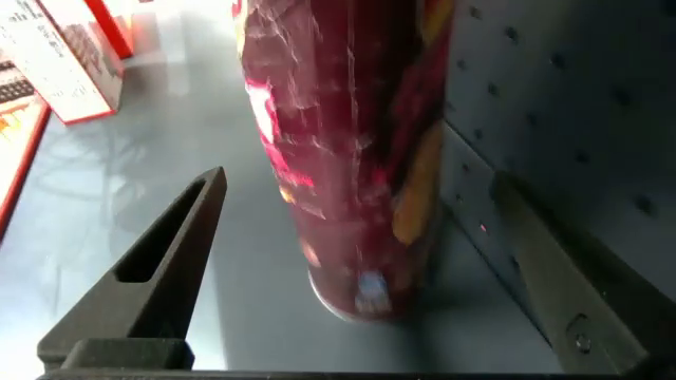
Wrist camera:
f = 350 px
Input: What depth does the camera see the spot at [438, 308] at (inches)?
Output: around 7.8in
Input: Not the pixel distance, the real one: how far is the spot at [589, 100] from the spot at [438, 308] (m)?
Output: around 0.130m
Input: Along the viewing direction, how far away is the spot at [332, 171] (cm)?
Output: around 10.4cm
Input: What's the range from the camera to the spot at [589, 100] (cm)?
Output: around 11.8cm
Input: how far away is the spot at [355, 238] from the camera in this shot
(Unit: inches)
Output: around 5.0in
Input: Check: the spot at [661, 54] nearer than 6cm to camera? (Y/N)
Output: N
